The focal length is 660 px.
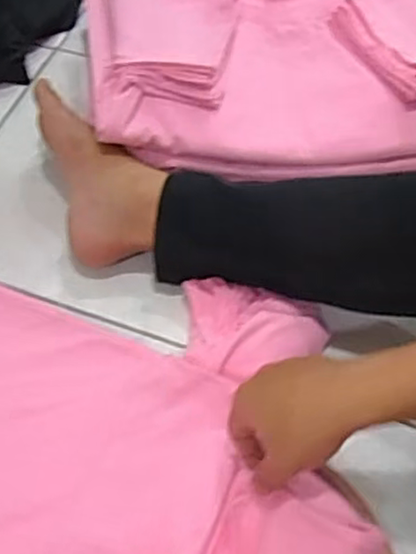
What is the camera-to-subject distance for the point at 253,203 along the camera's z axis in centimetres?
65.7

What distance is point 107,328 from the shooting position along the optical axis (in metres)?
0.687

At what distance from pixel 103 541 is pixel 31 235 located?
37.2cm

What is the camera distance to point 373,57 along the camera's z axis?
0.805 meters

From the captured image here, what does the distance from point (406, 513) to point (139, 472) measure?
0.790 feet

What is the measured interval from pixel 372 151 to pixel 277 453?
16.00 inches

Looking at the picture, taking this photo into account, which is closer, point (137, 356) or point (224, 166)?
point (137, 356)

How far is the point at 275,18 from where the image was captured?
0.852m

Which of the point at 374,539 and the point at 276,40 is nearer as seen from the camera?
the point at 374,539

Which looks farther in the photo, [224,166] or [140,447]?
[224,166]

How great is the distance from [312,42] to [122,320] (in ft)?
1.412

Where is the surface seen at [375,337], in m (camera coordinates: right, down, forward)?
(0.171, 0.062, 0.712)

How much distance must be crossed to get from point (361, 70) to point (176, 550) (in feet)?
1.898

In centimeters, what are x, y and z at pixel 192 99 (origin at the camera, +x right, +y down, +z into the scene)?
(-1.8, -19.9, 73.3)

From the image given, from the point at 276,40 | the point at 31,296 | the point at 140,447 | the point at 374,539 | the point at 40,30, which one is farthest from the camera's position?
the point at 40,30

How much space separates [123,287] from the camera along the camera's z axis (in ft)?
2.376

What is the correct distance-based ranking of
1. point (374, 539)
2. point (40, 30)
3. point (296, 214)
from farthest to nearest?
point (40, 30), point (296, 214), point (374, 539)

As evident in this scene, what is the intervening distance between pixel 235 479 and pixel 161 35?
48.8 cm

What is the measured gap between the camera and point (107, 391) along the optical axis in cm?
61.8

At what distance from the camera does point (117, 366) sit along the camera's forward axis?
25.14 inches

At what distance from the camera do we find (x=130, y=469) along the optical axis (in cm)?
56.5

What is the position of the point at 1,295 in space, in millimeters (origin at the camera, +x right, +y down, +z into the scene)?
(-223, 20, 696)

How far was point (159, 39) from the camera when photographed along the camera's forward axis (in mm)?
742
